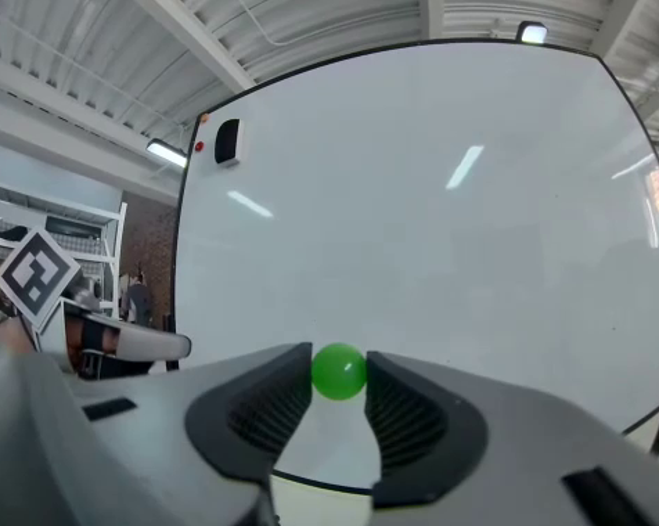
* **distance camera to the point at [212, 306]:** 39.9 cm
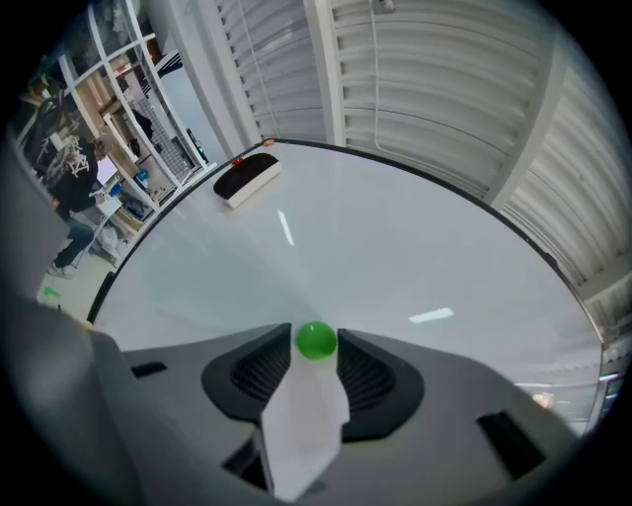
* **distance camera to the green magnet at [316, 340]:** 10.2 cm
